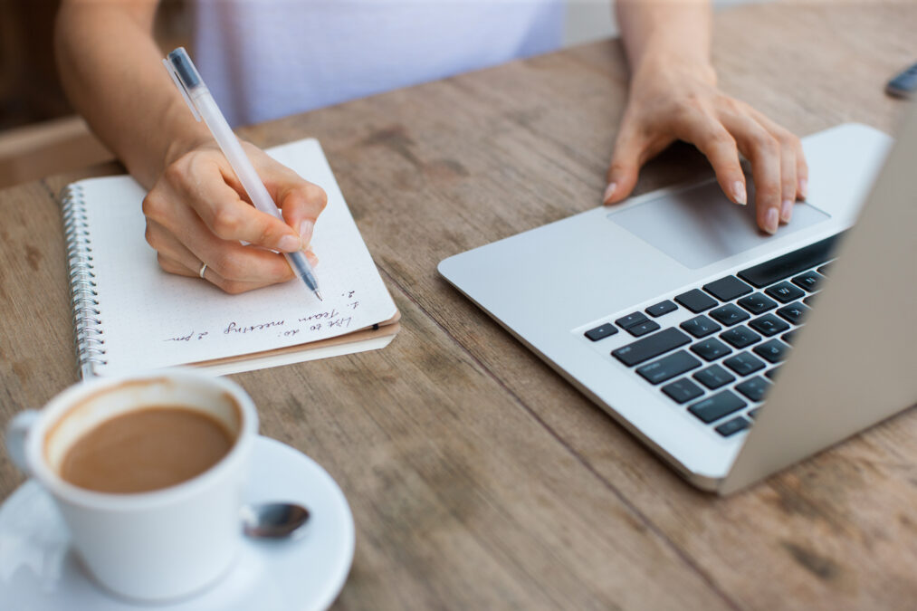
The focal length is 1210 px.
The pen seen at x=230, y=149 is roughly 0.9 cm across.
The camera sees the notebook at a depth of 53.6 cm.
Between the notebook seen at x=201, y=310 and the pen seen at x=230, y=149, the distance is 7.4 cm.
